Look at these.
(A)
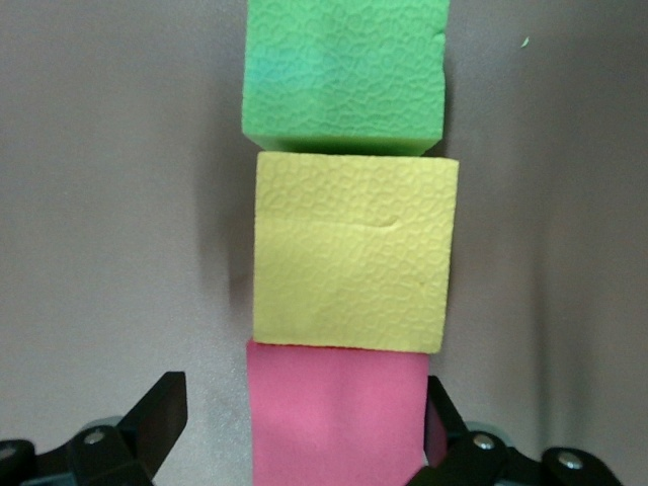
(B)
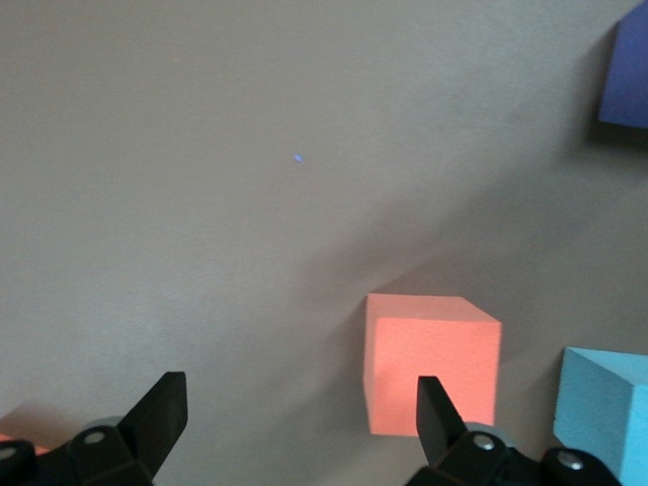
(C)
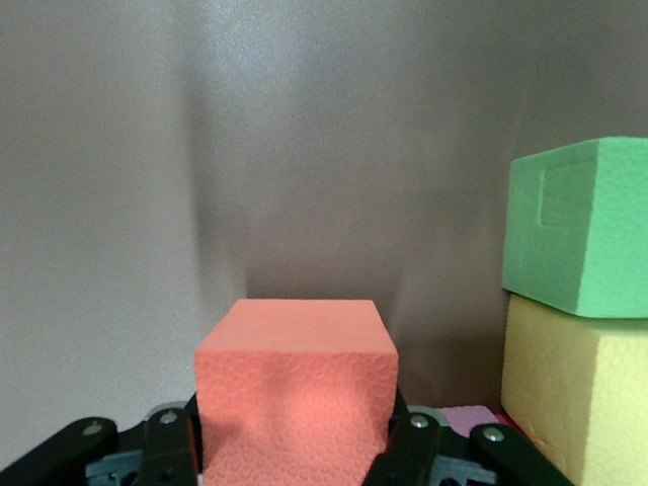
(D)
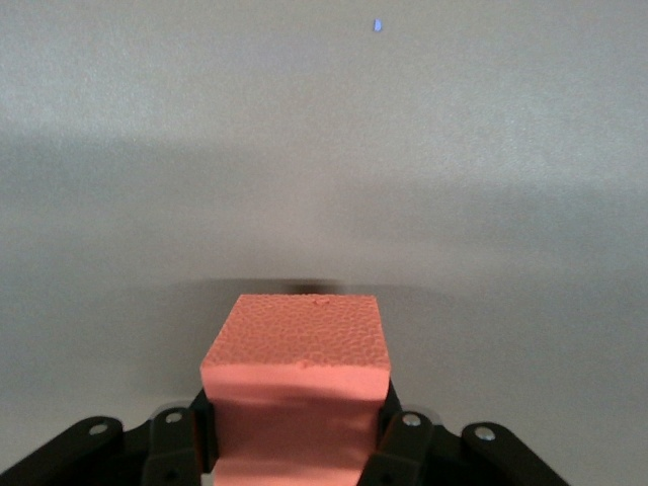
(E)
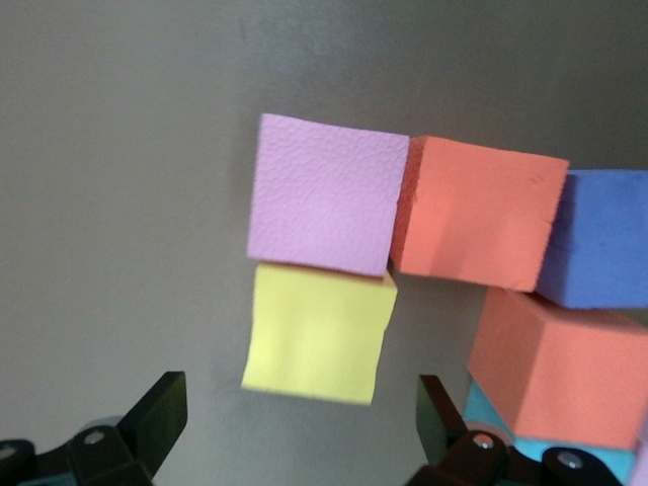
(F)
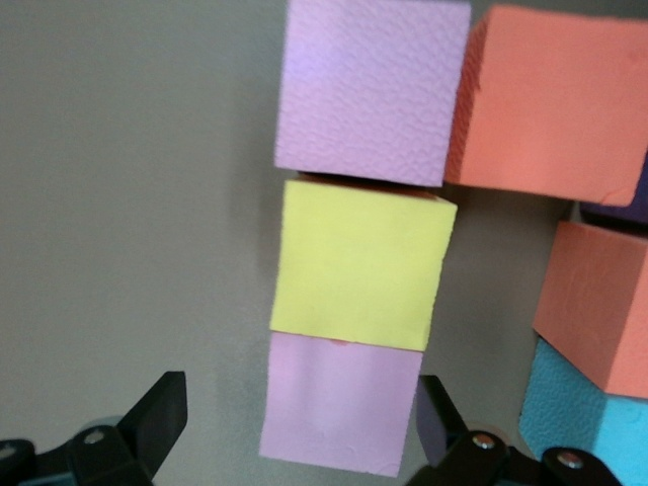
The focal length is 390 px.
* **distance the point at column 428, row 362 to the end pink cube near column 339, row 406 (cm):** 7.8
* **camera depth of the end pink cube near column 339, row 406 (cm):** 16.2
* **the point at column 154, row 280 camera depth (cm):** 22.1
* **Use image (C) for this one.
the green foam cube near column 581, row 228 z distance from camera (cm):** 13.1
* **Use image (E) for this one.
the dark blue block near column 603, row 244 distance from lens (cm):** 17.0
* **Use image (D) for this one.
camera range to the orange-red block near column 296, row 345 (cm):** 12.8
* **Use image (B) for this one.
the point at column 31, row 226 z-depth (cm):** 25.8
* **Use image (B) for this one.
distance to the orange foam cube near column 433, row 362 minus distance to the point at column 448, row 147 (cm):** -5.1
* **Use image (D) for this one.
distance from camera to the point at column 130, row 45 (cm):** 17.7
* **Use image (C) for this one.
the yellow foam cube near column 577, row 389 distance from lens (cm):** 13.8
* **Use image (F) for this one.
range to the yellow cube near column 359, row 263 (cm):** 14.8
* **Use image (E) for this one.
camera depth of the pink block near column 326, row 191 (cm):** 16.1
